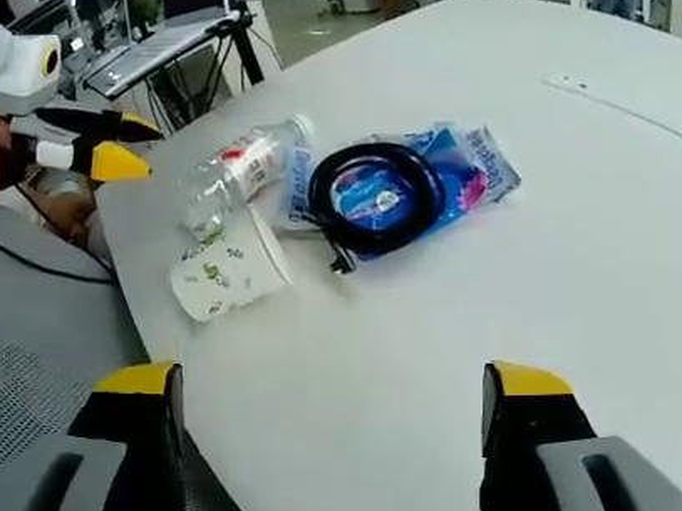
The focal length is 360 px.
Input: If a scanner moves across this frame right to left, which of the bottle at [237, 170] or the blue packet at [476, 173] gets scanned earlier?
Output: The blue packet
Input: Using the usual image convention with the origin at the top-left corner, which has a greater row index: the blue packet at [476, 173] or the paper cup at [242, 265]?
Output: The paper cup
Input: If the blue packet at [476, 173] were pushed sideways until it fit snugly against the bottle at [237, 170], which way would it travel in the photo, right or left?
Output: Left
